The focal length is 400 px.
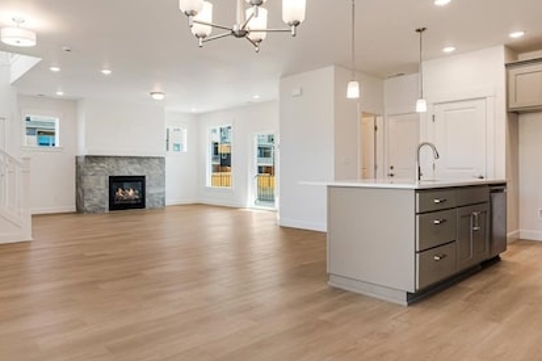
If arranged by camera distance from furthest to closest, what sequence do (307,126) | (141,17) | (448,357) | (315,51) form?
(307,126), (315,51), (141,17), (448,357)

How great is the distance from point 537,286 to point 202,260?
129 inches

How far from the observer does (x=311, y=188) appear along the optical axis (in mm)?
7100

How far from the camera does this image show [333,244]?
12.3 ft

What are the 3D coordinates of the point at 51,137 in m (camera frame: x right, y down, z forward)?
(-5.45, -1.08, 9.46)

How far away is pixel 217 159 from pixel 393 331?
379 inches

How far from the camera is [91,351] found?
225cm

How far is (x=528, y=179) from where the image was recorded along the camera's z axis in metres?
6.32

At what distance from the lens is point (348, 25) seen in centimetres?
497

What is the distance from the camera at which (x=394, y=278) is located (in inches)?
132

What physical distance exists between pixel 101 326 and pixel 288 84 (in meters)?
5.73

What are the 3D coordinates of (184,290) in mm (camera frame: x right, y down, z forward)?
(-772, 971, 3474)

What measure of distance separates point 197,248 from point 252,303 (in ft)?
7.66

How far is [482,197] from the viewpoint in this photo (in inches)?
175

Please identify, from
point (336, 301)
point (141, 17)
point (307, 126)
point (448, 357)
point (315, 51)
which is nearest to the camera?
point (448, 357)

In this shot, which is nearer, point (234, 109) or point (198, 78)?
point (198, 78)

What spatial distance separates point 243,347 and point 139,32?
4.13m

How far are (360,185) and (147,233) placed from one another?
429cm

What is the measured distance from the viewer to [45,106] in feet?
30.4

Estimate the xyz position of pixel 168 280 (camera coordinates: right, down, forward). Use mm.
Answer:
(-997, 963, 3792)

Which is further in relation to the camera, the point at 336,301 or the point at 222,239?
the point at 222,239

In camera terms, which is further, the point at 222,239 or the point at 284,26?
the point at 222,239

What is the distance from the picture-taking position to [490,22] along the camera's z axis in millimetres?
5030
